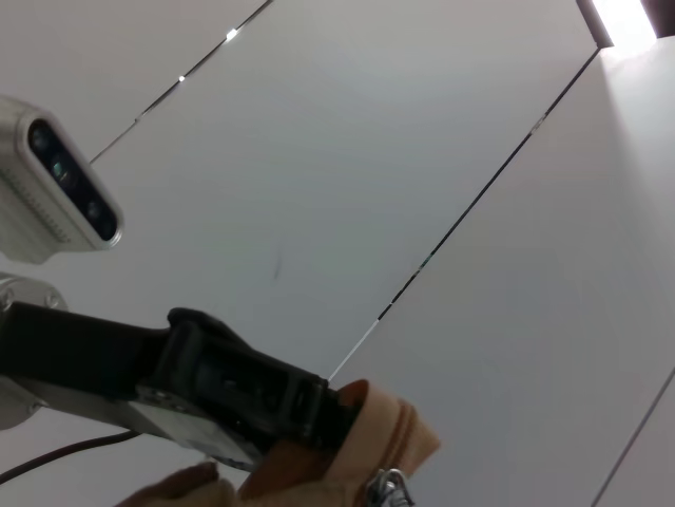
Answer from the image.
Input: Let me know whether the point at <487, 306> is farther from the camera than 40 centimeters. (yes/no)
Output: Yes.
Input: please estimate depth for the point at <624, 229>
Round it. Answer in a sentence.
Output: The depth is 73 centimeters.
Input: distance the point at <79, 471> and the point at <577, 17>
Round it. Tell me briefly.
Output: Straight line: 95 centimeters.
Input: What is the distance between the camera and the point at <577, 17>? Round it. Tell me briefly.
Output: Roughly 101 centimeters.
Input: Given 90 centimeters, is the point at <127, 89> nearer the camera than that? (yes/no)
Output: Yes.
